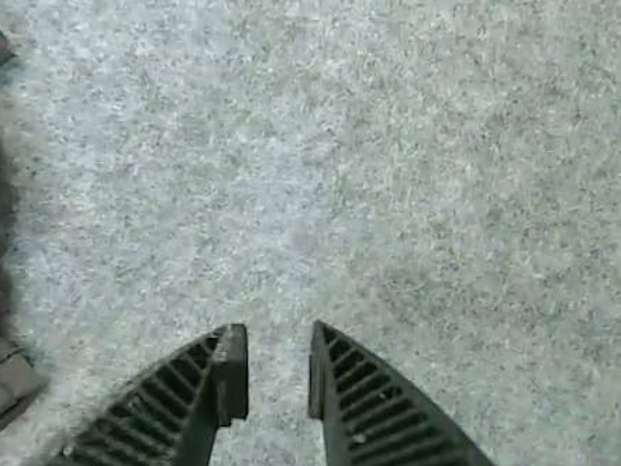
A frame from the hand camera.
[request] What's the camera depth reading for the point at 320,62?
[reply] I'd say 188 millimetres.
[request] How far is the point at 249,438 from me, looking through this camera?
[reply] It's roughly 184 millimetres from the lens.
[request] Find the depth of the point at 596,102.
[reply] Roughly 200 millimetres.
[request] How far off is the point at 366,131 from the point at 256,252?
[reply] Close to 48 millimetres.
